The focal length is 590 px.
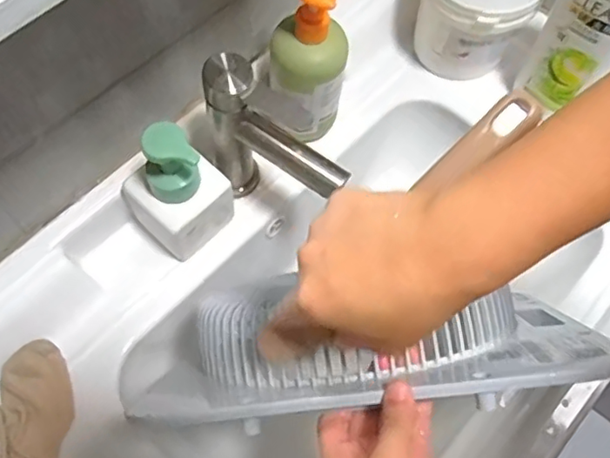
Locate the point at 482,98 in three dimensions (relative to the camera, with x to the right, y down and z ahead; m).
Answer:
(0.205, -0.150, 0.682)

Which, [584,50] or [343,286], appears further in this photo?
[584,50]

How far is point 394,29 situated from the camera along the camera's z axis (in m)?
0.70

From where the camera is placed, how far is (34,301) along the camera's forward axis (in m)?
0.53

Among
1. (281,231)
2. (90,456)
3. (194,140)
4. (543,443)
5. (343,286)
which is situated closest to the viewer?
(343,286)

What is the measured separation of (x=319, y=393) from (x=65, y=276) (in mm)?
290

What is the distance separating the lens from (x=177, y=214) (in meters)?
0.53

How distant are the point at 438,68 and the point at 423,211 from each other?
45.8 centimetres

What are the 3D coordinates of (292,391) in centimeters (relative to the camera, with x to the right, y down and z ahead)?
(-0.8, 10.8, 39.1)

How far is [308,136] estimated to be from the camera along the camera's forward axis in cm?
62.2

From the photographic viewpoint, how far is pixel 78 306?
0.55 metres

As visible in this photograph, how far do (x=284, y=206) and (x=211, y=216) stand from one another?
0.326ft

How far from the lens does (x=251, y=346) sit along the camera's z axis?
41.6 cm

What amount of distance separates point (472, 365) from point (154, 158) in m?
0.29

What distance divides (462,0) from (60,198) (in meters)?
0.43

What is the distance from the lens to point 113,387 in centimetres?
52.6

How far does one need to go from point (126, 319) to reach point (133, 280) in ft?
0.12

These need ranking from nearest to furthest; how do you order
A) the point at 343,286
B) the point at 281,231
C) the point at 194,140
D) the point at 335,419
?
the point at 343,286 → the point at 335,419 → the point at 194,140 → the point at 281,231

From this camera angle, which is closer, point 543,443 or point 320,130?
point 543,443

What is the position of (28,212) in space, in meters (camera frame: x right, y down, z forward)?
(-0.246, -0.014, 0.514)

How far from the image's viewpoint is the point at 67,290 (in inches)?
21.41

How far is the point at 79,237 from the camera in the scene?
54.9 centimetres

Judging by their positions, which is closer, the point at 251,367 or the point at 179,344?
the point at 251,367
